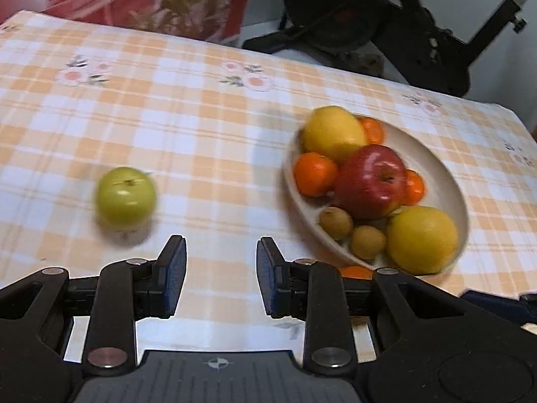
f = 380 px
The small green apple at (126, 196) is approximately 4 centimetres in width.
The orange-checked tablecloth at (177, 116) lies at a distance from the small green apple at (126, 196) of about 14 centimetres.
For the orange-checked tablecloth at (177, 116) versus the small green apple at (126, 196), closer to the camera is the small green apple.
